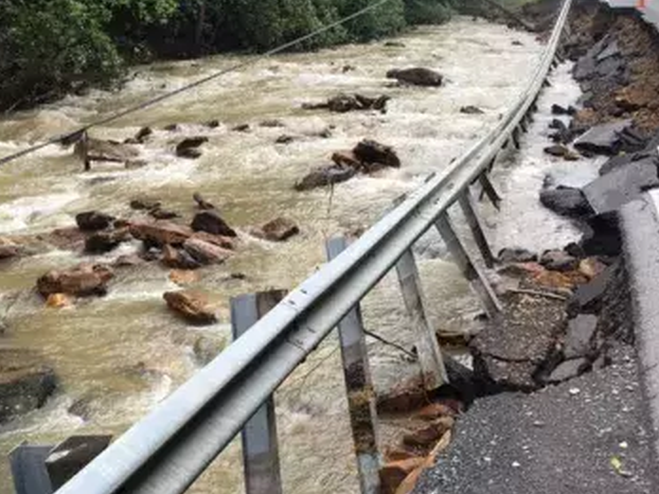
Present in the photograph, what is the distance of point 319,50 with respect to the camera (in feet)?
80.1

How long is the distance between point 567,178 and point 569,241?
238 centimetres

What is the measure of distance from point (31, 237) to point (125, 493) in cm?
676

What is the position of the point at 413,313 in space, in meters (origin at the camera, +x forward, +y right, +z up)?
(4.52, 0.41, -0.32)

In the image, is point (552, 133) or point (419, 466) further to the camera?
point (552, 133)

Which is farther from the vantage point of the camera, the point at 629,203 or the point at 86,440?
the point at 629,203

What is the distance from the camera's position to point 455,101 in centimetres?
1616

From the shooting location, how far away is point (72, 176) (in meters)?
10.7

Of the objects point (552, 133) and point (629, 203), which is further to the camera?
point (552, 133)

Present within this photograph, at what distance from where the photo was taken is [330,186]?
9959 mm

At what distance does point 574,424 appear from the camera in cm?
357

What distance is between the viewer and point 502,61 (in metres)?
22.8

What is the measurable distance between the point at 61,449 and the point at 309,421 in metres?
3.28

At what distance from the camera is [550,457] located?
3311mm

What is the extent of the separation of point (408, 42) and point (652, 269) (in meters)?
23.2

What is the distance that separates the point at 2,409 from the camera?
519 cm

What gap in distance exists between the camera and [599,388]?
3885 millimetres

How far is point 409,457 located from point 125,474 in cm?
232

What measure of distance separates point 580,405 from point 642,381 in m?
0.34

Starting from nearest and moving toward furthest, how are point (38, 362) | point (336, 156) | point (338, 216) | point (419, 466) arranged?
1. point (419, 466)
2. point (38, 362)
3. point (338, 216)
4. point (336, 156)

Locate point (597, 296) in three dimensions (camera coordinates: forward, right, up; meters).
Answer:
(5.40, 1.55, -0.28)

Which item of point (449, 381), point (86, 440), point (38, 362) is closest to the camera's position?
point (86, 440)

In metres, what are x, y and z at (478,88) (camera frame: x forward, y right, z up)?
(18.00, 2.90, 3.11)
